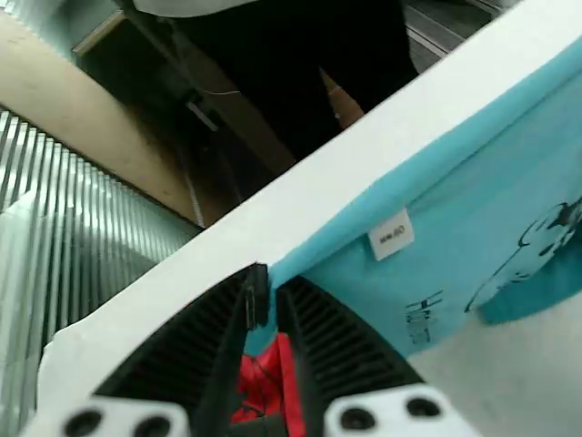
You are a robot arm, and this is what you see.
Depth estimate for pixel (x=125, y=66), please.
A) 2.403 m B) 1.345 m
A
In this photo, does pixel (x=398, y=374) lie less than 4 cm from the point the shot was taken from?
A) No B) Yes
A
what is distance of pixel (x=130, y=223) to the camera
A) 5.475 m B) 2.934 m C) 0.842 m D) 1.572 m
D
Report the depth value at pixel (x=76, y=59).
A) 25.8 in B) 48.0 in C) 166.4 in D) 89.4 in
D
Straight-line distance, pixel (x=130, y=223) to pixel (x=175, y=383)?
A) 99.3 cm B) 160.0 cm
B
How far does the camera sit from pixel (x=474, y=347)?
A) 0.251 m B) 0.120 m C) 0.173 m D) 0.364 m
D
